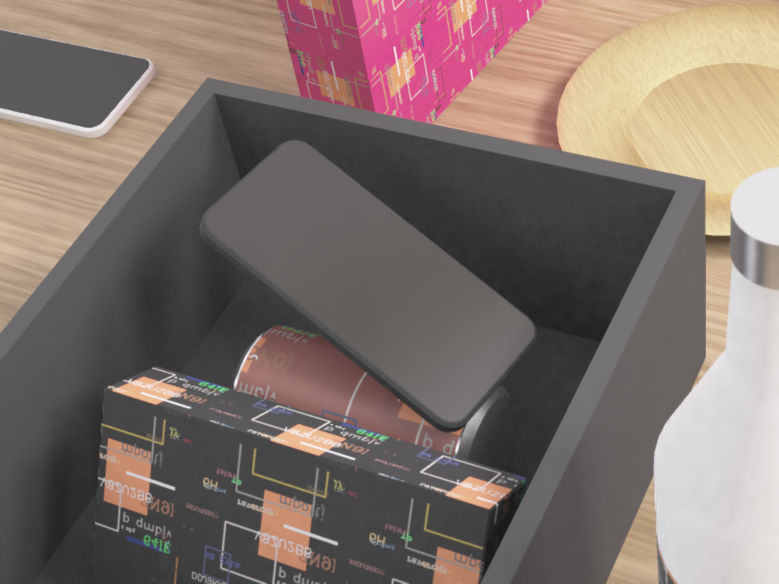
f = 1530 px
What distance is the spot at pixel (393, 181) from the camera at?
Answer: I'd say 75.2 centimetres.
How far does the camera sit from the phone near (370, 284)?
Answer: 67.8 centimetres.
Can you tell me which is farther away, the spot at pixel (226, 168) or the spot at pixel (364, 261)?
Answer: Probably the spot at pixel (226, 168).
How much is the distance from the spot at pixel (284, 504) to the phone near (370, 284)?
Answer: 10.8 centimetres or so.
Is the spot at pixel (555, 449) out past 29 centimetres from the camera?
Answer: Yes.
Which of the two, the spot at pixel (306, 125) or the spot at pixel (410, 473), is further from the camera?
Answer: The spot at pixel (306, 125) is farther.
